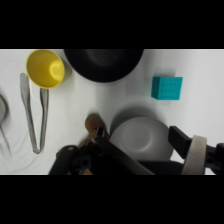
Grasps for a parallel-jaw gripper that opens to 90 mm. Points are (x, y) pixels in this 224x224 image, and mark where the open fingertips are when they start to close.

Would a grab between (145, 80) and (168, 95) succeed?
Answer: No

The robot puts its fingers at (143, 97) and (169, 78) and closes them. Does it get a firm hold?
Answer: No

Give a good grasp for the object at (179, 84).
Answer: [[161, 103], [162, 71]]

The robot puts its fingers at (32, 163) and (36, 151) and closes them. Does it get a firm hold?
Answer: No

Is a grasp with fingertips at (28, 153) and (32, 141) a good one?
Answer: No

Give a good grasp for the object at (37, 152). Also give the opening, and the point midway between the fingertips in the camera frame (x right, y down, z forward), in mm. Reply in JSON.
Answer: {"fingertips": [[36, 156], [39, 143]], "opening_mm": 51, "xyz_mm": [-236, 116, 381]}

